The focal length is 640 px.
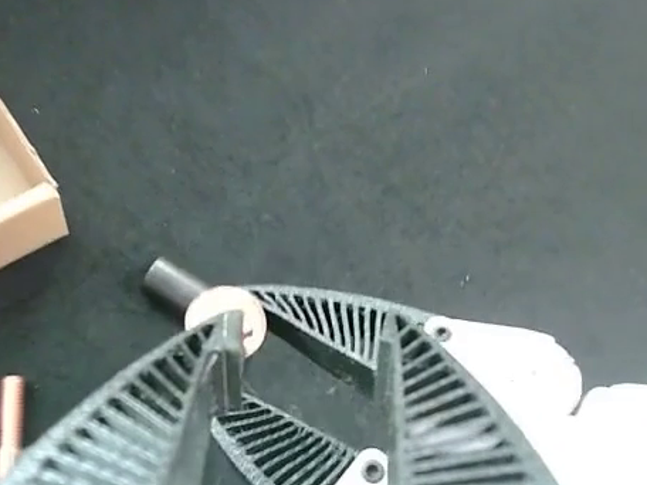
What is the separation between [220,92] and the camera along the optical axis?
323 millimetres

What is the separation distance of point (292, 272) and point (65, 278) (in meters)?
0.099

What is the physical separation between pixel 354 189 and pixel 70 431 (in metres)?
0.251

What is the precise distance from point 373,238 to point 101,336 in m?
0.134

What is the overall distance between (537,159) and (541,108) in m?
0.036

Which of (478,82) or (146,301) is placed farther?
(478,82)

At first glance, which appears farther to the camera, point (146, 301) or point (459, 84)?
point (459, 84)

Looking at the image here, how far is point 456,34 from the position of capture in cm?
38.5

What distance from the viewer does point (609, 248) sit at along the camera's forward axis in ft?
1.164

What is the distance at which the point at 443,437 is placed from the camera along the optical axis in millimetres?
93

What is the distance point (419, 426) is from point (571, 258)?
27.6cm

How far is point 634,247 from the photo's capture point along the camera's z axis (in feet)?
1.181

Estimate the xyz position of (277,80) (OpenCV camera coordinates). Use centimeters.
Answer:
(-2.4, -8.5, 33.6)

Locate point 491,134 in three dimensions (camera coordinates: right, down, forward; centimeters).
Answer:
(9.3, -6.0, 36.4)

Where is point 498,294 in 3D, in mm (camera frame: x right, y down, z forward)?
(87, 26, 325)

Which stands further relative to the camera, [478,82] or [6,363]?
[478,82]

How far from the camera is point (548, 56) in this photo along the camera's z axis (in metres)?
0.399

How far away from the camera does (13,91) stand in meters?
0.291

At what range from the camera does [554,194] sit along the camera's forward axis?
35.9 centimetres

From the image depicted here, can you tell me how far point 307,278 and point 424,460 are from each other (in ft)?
0.688

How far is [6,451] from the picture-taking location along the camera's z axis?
228 mm
